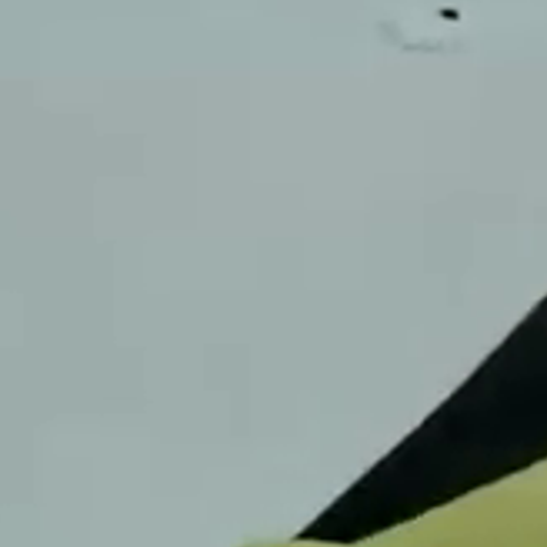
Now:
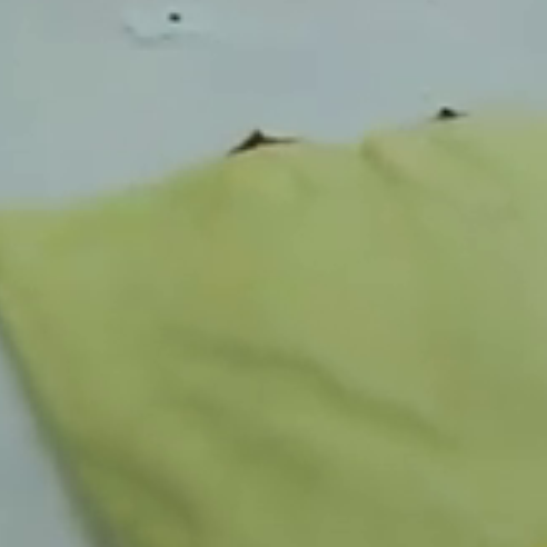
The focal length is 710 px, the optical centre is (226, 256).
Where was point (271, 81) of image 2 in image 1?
[539, 41]
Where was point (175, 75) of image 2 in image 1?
[424, 28]
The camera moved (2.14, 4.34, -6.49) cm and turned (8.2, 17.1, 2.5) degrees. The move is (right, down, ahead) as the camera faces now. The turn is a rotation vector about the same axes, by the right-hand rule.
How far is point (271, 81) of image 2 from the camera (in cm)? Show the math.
In image 1: (539, 41)
Lens distortion: too large to triangulate
Depth ~ 41.3 cm
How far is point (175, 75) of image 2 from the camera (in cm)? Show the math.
In image 1: (424, 28)
Lens distortion: too large to triangulate
Depth ~ 40.2 cm
